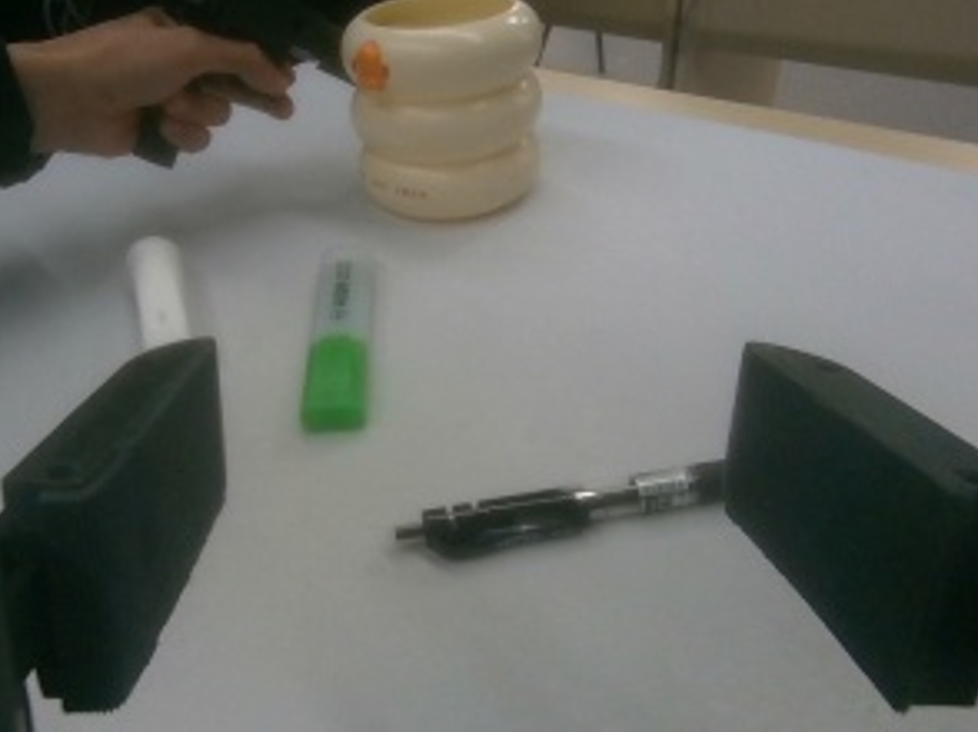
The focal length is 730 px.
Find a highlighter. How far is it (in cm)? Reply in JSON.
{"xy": [337, 357], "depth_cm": 28.2}
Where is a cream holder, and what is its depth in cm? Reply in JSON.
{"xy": [440, 48], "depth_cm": 33.6}
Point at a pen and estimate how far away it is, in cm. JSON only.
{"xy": [464, 530], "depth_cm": 21.6}
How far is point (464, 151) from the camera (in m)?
0.363
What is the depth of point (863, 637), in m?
0.078
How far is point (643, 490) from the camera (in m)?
0.220
